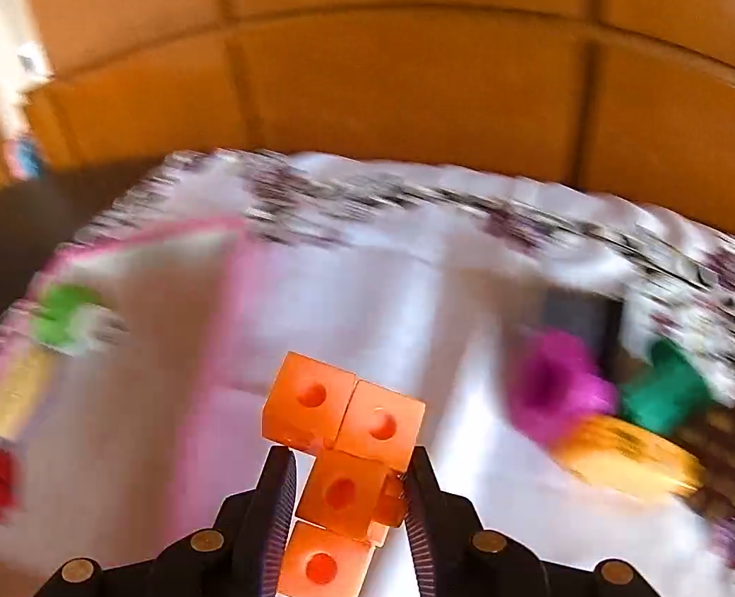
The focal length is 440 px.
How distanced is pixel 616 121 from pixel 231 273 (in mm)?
384

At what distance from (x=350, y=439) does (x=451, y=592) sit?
0.172 feet

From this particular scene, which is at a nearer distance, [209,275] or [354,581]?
[354,581]

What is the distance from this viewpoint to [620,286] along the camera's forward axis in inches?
10.91

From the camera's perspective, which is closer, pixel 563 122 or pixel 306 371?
pixel 306 371

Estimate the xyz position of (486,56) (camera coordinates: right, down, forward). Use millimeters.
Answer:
(116, -235, 362)

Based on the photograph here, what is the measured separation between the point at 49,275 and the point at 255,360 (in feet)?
0.716

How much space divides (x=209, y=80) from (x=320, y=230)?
0.974ft

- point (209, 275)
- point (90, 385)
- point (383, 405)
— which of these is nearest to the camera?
point (383, 405)

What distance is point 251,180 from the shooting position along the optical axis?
413 millimetres

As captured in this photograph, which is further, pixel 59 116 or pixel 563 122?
pixel 59 116

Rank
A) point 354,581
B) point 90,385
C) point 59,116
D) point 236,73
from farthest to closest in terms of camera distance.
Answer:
point 59,116 → point 236,73 → point 90,385 → point 354,581

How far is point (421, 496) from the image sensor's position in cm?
8.9

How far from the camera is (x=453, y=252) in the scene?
307 mm

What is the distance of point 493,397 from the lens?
0.220m

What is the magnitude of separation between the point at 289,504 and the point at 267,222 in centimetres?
28.4

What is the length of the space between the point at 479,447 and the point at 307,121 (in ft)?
1.341

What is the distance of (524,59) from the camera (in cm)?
35.0

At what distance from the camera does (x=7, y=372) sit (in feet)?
0.721

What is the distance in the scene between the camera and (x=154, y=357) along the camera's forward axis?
248mm

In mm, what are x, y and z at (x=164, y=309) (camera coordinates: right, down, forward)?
(-141, 6, 280)

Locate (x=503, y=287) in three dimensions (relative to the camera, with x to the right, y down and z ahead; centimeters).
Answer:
(9.1, -0.9, 27.9)

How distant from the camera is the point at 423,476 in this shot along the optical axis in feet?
0.317
